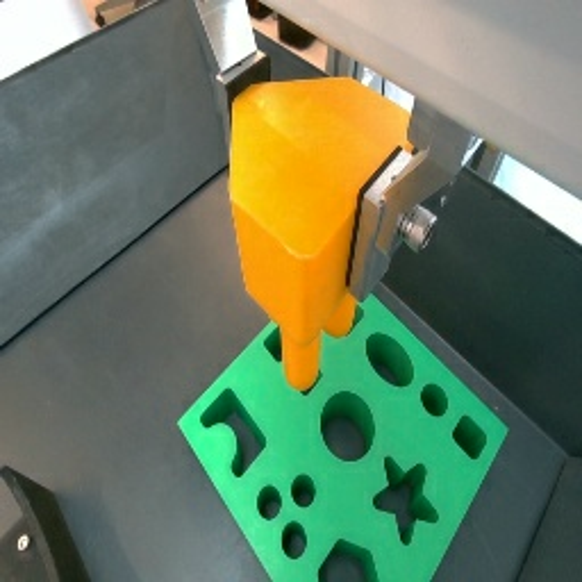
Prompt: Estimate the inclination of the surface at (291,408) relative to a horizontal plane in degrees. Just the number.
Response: 1

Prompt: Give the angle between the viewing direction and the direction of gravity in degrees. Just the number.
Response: 36

